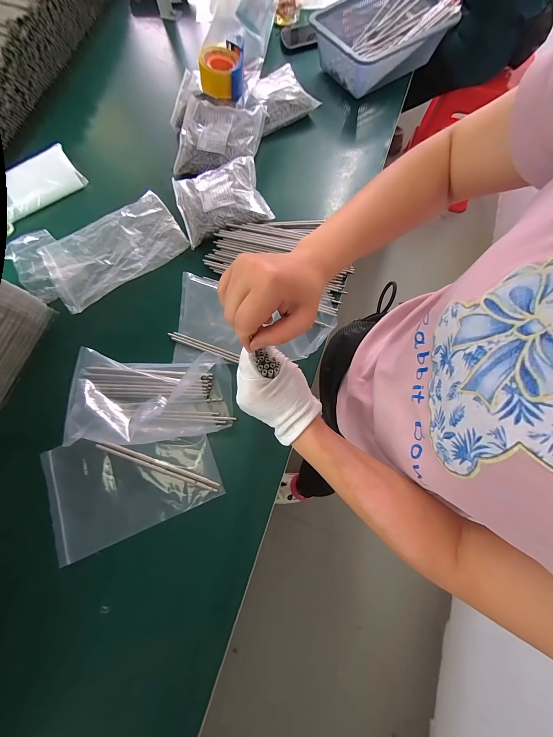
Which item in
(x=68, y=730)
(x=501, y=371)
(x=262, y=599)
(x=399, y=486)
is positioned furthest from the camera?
(x=262, y=599)

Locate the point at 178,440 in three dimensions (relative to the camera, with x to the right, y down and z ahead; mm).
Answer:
(-175, 130, 493)

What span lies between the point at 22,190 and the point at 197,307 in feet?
1.625

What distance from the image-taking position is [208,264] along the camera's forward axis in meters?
0.586

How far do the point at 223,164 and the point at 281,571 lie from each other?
1522 mm

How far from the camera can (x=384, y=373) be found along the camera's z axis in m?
0.331

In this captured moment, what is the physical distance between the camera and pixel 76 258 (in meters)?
0.602

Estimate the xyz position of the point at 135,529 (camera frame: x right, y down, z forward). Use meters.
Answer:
(-0.237, 0.271, 0.462)

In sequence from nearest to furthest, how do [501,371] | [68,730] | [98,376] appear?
[501,371]
[98,376]
[68,730]

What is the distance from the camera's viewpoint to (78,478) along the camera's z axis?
0.495 metres

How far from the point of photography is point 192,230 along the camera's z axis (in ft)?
1.952

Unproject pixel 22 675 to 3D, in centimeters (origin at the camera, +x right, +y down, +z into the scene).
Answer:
(-59.2, 71.6, 64.0)

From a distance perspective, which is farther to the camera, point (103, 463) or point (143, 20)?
point (143, 20)

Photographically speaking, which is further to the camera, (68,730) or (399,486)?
(68,730)

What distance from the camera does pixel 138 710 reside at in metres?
0.708

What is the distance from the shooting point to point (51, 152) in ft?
2.063

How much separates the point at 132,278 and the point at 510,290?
63.1 cm

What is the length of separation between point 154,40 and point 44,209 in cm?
61.2

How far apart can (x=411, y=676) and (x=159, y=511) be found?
1.191 metres

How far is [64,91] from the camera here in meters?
0.737

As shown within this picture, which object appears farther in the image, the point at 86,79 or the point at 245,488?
the point at 86,79

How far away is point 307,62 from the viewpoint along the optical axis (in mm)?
721

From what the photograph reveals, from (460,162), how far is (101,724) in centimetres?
123.5
